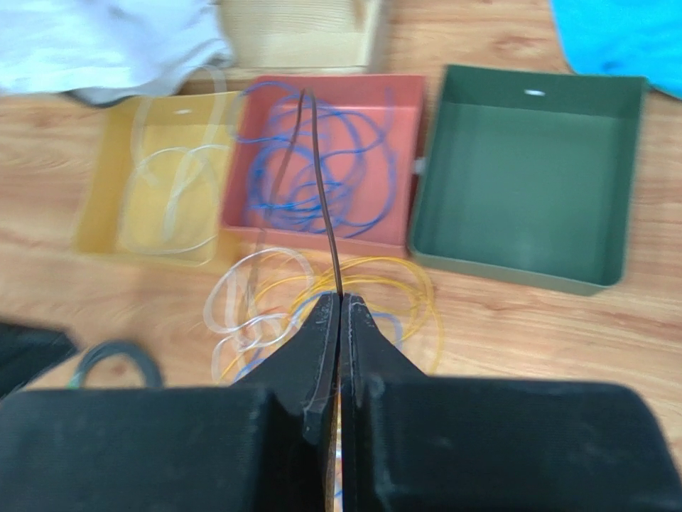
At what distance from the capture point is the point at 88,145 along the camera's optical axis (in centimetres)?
61.8

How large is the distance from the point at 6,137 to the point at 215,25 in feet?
1.191

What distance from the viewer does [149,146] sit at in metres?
0.593

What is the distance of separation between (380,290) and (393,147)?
6.39 inches

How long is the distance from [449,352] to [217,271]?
26.5cm

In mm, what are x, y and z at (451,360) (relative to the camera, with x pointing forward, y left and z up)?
(448, -108, -102)

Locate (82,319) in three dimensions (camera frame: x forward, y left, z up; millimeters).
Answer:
(554, 315, -78)

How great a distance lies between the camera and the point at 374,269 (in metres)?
0.487

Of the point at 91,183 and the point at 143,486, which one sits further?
the point at 91,183

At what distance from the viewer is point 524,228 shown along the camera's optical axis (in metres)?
0.462

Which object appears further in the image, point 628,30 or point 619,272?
point 628,30

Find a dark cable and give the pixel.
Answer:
(322, 193)

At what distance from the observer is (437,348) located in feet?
1.489

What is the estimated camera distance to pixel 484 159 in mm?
489

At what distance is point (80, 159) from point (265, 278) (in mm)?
327

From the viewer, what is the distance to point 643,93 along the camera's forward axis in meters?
0.407

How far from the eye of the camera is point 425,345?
45.7cm

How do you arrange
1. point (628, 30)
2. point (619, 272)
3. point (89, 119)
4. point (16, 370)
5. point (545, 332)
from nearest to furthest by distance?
point (16, 370) < point (619, 272) < point (545, 332) < point (628, 30) < point (89, 119)

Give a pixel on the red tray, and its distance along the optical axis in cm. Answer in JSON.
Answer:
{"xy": [401, 107], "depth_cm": 52.2}
